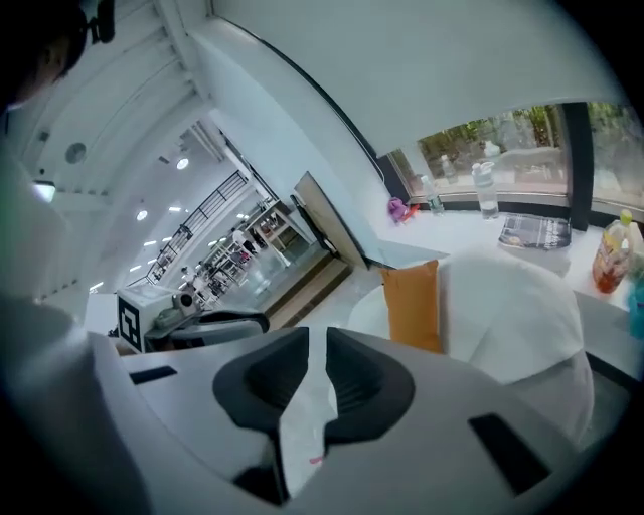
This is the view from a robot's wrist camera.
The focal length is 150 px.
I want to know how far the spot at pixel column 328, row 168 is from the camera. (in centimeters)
79.0 centimeters
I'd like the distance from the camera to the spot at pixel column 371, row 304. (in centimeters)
64.6 centimeters
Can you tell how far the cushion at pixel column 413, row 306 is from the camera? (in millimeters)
401 millimeters
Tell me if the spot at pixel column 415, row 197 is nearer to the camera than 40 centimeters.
no
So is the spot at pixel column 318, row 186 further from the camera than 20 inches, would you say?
yes
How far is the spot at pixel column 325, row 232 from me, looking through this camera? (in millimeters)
1856 millimeters
